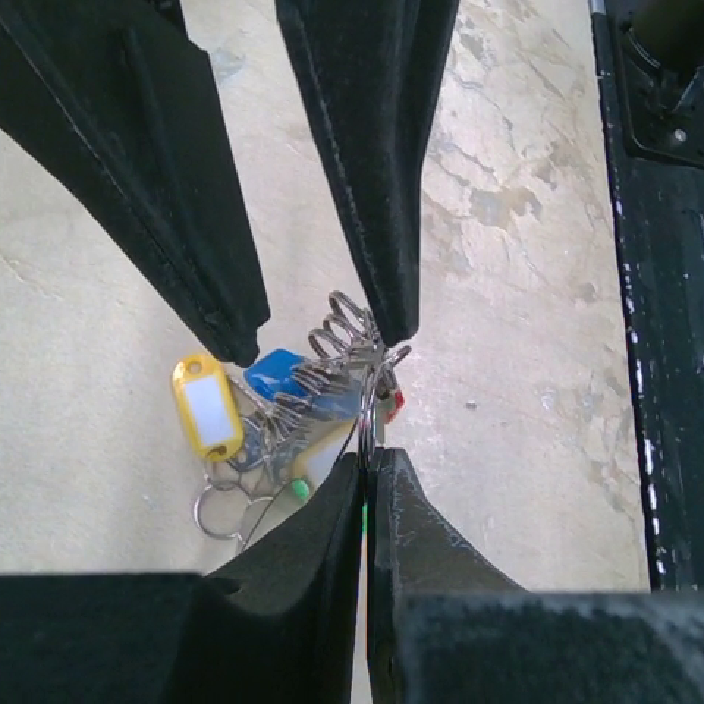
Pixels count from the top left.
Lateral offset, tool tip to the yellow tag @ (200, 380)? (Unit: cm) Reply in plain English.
The arm's lateral step to align the jaws with the yellow tag @ (200, 380) is 7.8 centimetres left.

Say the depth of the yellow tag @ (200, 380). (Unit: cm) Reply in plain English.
Measured from the camera, the yellow tag @ (200, 380) is 25.7 centimetres away.

